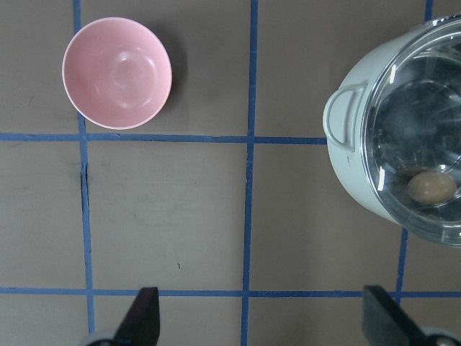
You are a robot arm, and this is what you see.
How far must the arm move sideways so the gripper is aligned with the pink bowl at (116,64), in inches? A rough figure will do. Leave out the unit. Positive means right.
-7
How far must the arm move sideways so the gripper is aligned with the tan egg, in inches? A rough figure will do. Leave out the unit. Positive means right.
+9
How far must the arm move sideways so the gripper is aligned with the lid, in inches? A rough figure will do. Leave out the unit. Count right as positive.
+9
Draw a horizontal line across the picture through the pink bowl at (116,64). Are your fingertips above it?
no
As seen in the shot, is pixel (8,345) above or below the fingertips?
below
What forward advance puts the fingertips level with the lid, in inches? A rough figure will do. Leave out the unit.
12
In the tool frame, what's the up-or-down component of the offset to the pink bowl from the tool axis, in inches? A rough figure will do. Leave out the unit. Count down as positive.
-7
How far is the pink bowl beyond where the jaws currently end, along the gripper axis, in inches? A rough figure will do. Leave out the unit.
12
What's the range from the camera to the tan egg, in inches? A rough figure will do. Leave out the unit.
17
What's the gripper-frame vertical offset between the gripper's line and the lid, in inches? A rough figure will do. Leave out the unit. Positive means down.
-4
